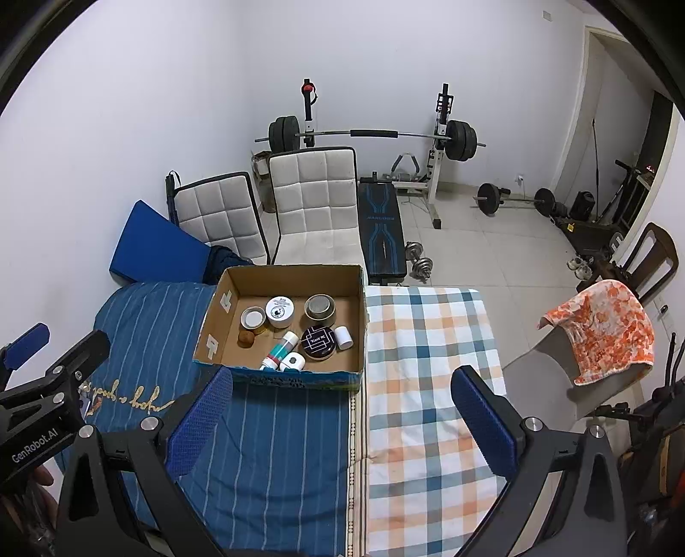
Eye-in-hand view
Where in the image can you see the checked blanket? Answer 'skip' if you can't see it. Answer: (428,385)
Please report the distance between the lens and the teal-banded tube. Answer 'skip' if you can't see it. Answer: 554 mm.
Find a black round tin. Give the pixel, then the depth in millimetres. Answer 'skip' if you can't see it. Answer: (317,341), 559 mm
